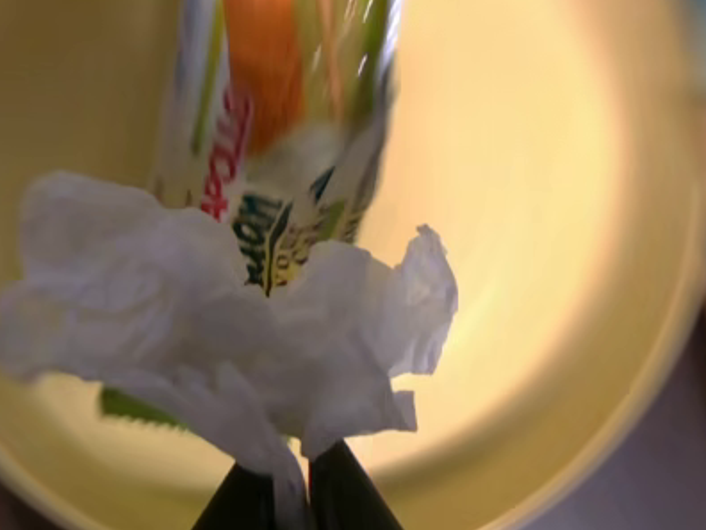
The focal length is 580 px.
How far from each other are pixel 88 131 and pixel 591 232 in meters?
0.130

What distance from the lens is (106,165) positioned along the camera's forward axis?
0.135 meters

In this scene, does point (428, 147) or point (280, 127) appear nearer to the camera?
point (280, 127)

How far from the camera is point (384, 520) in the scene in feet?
0.223

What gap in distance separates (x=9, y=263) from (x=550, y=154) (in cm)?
13.8

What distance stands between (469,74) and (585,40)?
29 mm

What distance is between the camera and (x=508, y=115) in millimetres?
155

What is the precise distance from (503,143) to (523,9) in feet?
0.111

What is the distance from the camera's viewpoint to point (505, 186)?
157 mm

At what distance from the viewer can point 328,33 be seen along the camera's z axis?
0.124 m

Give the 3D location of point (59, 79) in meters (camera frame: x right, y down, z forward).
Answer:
(-0.069, -0.044, 0.129)

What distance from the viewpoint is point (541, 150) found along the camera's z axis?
15.7 cm

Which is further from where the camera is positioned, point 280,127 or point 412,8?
point 412,8

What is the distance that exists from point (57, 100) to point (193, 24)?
3.8 centimetres

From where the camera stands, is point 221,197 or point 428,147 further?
point 428,147

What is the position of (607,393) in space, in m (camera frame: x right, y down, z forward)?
(0.061, 0.031, 0.148)

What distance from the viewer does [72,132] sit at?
0.131 m

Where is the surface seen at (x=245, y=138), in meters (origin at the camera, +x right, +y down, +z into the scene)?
(-0.024, -0.028, 0.125)

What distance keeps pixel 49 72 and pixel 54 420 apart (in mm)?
82

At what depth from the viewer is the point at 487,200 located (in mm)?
156

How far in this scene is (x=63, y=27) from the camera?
12.7 centimetres
